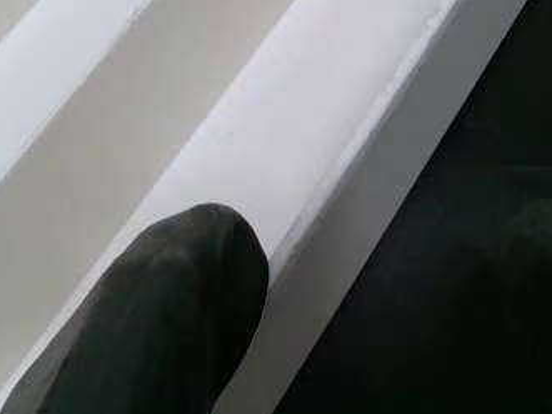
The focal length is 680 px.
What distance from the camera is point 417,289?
0.372 ft

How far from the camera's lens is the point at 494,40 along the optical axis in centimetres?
12.9

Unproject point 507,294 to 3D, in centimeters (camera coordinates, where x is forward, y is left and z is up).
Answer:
(10.4, -3.6, -1.4)

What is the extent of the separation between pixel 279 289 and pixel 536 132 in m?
0.06

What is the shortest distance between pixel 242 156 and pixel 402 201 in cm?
3.2

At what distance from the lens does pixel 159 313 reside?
69mm

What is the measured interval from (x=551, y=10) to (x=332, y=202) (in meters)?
0.07

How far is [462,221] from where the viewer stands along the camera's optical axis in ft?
0.38

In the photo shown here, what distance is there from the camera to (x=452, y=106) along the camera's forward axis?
12.3cm

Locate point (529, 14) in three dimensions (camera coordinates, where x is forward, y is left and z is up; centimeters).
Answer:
(13.3, -5.1, 3.9)

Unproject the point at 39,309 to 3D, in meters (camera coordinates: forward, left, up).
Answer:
(0.115, 0.039, -0.017)

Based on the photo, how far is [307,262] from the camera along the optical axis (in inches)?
4.15

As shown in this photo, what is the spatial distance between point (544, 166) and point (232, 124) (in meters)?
0.06

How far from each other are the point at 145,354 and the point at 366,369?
0.176ft

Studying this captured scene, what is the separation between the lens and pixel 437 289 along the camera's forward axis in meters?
0.11

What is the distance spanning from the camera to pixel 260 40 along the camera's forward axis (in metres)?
0.14

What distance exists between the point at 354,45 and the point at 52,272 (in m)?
0.07

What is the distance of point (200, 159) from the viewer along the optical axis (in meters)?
0.13
